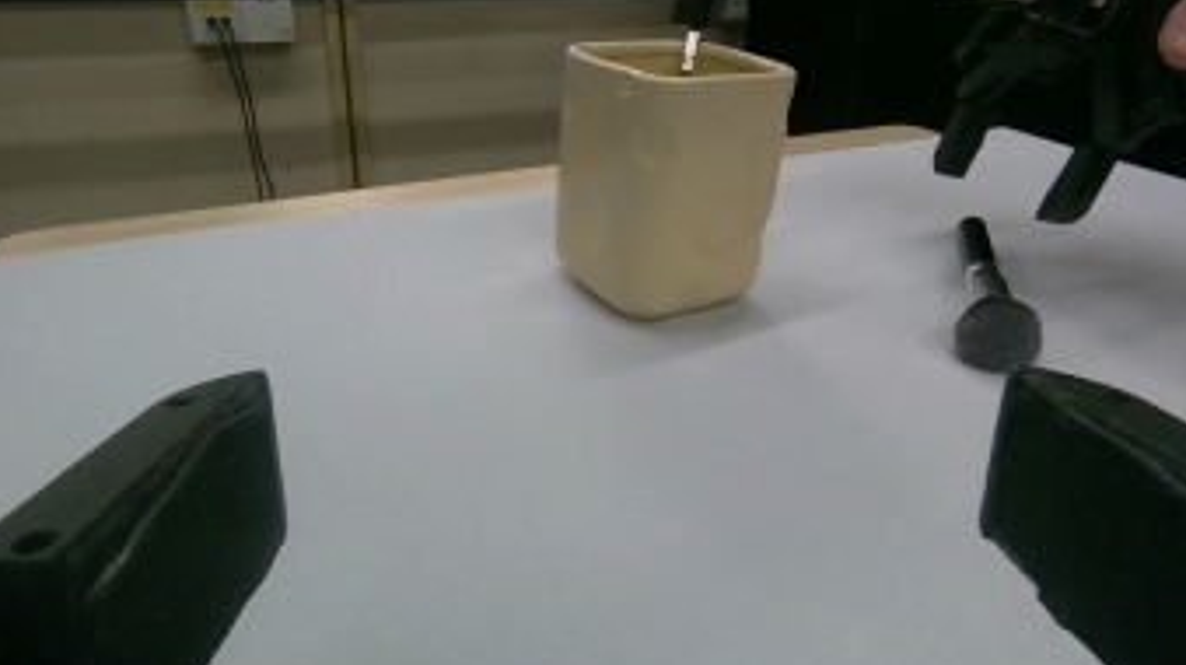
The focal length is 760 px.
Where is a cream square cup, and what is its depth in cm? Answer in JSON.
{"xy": [673, 138], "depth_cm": 29.9}
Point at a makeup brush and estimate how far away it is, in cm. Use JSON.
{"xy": [995, 334], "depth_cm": 32.1}
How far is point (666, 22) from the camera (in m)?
1.759
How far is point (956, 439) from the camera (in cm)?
28.3
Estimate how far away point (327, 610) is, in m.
0.204
